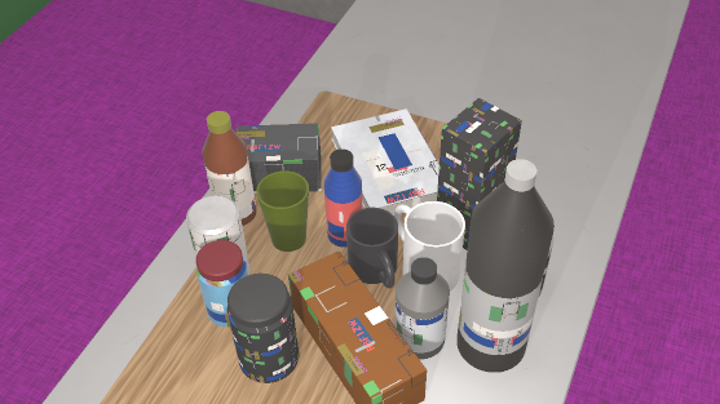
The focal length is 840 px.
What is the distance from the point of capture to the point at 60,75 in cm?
268.1

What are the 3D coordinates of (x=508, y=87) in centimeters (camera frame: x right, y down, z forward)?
(24.9, -19.2, 139.9)

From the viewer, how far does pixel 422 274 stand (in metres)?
0.95

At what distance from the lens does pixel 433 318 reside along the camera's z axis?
0.98 m

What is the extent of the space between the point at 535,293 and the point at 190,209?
17.20 inches

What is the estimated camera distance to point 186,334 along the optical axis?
3.534 ft

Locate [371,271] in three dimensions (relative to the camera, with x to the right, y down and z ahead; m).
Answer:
(0.016, 0.092, 1.106)

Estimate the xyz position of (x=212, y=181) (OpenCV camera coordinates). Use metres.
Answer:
(-0.198, -0.028, 1.139)

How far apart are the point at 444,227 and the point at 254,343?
1.009 ft

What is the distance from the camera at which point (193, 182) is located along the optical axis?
2.35 m

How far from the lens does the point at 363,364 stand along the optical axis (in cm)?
95.9

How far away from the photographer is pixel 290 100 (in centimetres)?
138.6

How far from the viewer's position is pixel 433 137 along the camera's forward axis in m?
1.32

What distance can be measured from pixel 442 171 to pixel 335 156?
141 millimetres

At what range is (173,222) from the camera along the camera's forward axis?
2.25 metres

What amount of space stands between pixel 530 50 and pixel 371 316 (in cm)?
67.4
